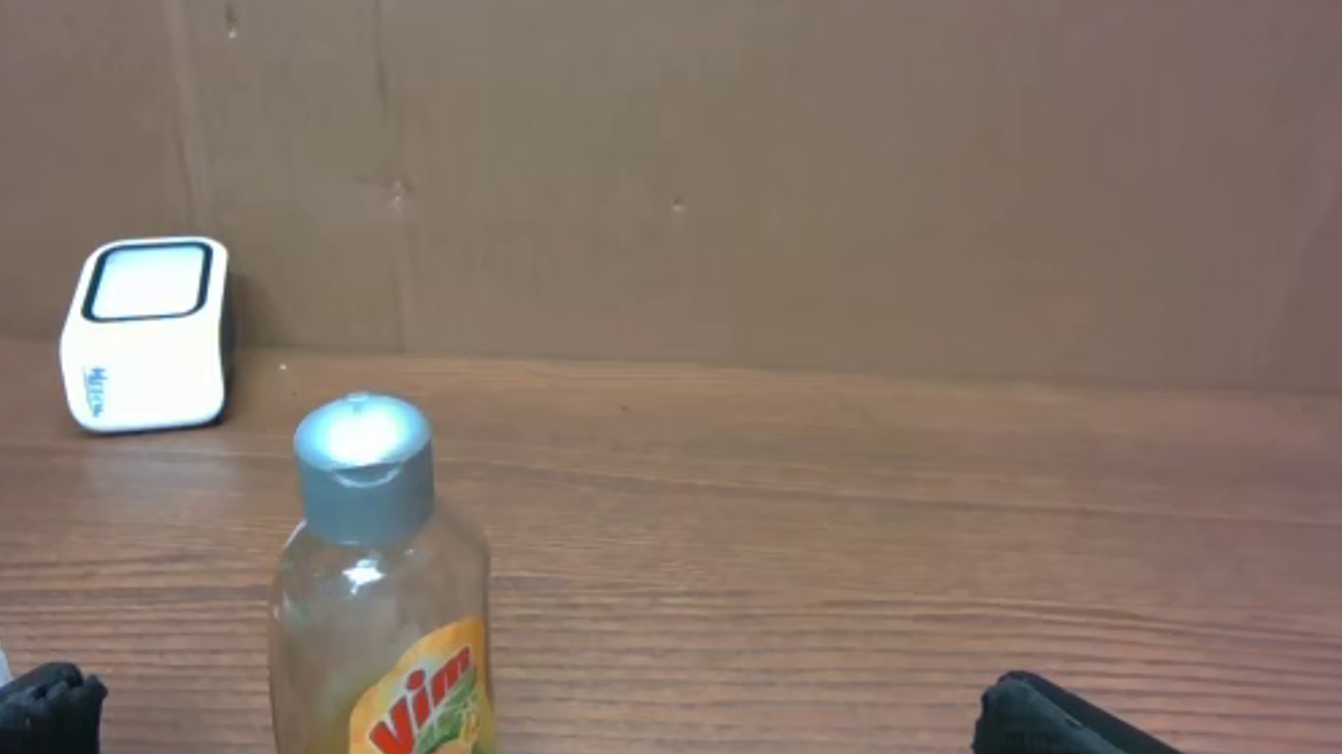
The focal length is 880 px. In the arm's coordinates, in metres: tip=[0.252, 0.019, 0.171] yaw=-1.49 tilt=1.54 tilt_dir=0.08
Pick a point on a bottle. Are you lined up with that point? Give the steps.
Bottle: pixel (381, 650)
Going straight down, the gripper lands: below the image
Error right in the image ~ -0.042 m
Error up in the image ~ 0.088 m
Image right, in the arm's axes = (cos(yaw), sin(yaw)) = (cos(-1.49), sin(-1.49)) = (0.081, -0.997)
Image up, in the arm's axes = (-sin(yaw), cos(yaw)) = (0.997, 0.081)
Move = error right * image right + error up * image up = -0.042 * (0.081, -0.997) + 0.088 * (0.997, 0.081) = (0.084, 0.049) m
Goal = tip + move = (0.252, 0.019) + (0.084, 0.049) = (0.336, 0.068) m
Distance to move = sqrt(0.084**2 + 0.049**2) = 0.097 m
Lined up (within 0.02 m)? 0.097 >= 0.02, so no
